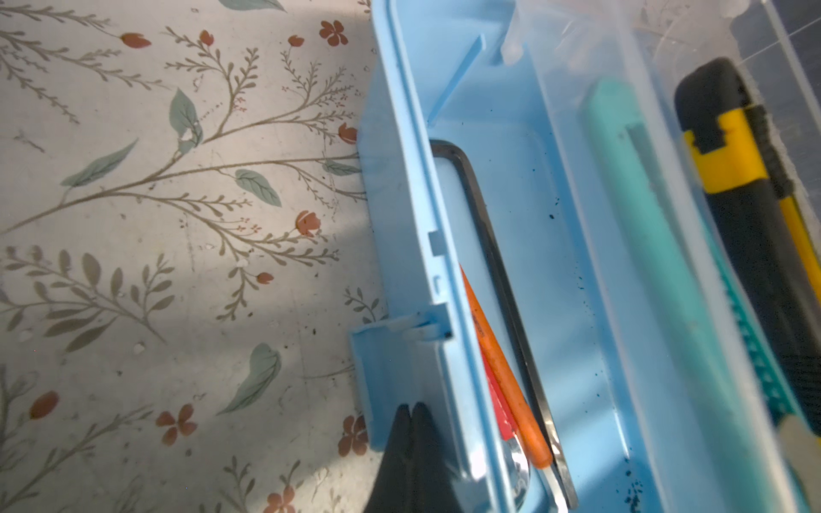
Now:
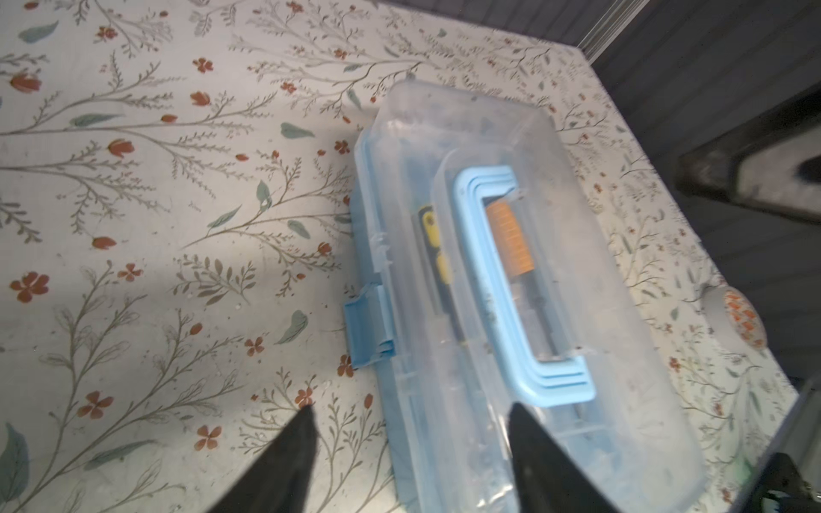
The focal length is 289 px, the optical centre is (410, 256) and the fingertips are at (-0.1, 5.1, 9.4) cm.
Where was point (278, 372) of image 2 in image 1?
[227, 467]
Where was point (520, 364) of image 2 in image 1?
out of view
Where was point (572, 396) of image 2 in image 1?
out of view
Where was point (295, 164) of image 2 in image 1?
[247, 61]
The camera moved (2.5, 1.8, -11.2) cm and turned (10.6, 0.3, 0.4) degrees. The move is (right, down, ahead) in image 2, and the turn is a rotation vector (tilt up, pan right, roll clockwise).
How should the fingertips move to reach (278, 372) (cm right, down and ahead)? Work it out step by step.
Match in image 1: (227, 467)
Lens distortion: small
With the camera's turn undone = (227, 467) rotated by (-10.6, -0.3, -0.4) degrees = (194, 566)
Parallax in y = 566 − 372 = 194 px
Pixels from centre = 566 − 256 = 310 px
Depth = (focal length × move down − pixels from centre × move ahead) / parallax = (289 × 1.8 − 310 × (-11.2)) / 194 = (520.2 − (-3472)) / 194 = 3992.2 / 194 = 20.6 cm
Right of the camera ≈ -9.5 cm
Down from the camera ≈ 7.7 cm
From the fingertips = (right, down, depth) − fingertips = (-9.5, 7.7, 20.6) − (-0.1, 5.1, 9.4) = (-9.4, 2.6, 11.2) cm
If I closed now, would that point be between the fingertips? no
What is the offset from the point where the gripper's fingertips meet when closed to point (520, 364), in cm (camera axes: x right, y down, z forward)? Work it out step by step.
Match in image 1: out of view, so can't triangulate
Depth by eye ≈ 13.6 cm
Right of the camera ≈ 5.1 cm
Down from the camera ≈ 4.7 cm
From the fingertips = (right, down, depth) − fingertips = (5.1, 4.7, 13.6) − (-0.1, 5.1, 9.4) = (5.2, -0.4, 4.2) cm
If I closed now, would that point be between the fingertips? no
